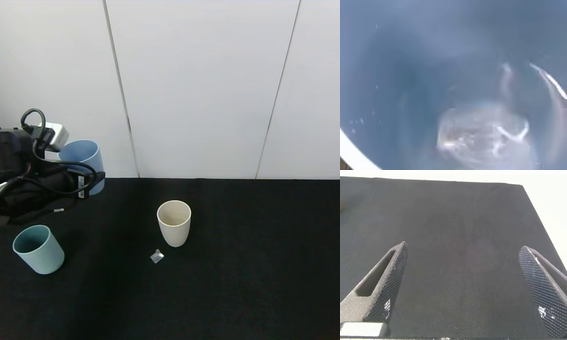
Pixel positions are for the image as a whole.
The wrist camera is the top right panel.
**Question:** Could you estimate how far the surface at (540, 33) is from the camera?
**Answer:** roughly 13.2 cm

**Question:** Depth reading at the surface at (508, 19)?
**Answer:** roughly 13.3 cm

**Question:** What's the range from the camera to the surface at (460, 7)?
**Answer:** roughly 12.9 cm

**Question:** Is the gap between the camera and the surface at (477, 11) smaller than 30 cm?
**Answer:** yes

**Question:** What's the range from the camera to the surface at (546, 24)?
**Answer:** roughly 12.8 cm

**Question:** Determine the distance from the surface at (540, 33) to the surface at (508, 19).
**Answer:** roughly 1.2 cm

